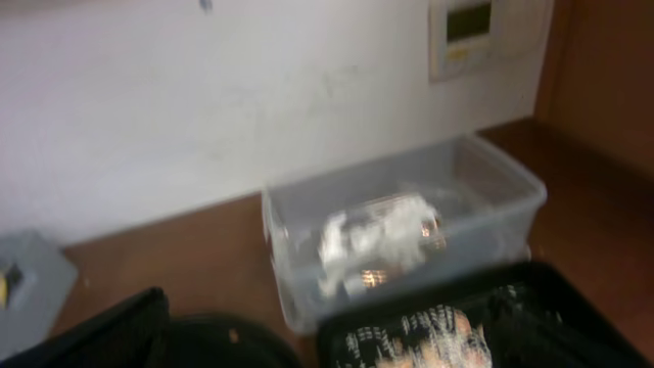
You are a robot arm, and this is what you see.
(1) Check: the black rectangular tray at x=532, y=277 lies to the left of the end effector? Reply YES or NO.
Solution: NO.
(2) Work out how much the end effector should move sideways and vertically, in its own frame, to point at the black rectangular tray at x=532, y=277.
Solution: Right 23.9 cm / down 18.5 cm.
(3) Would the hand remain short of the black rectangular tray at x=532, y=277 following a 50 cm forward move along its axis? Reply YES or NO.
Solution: NO.
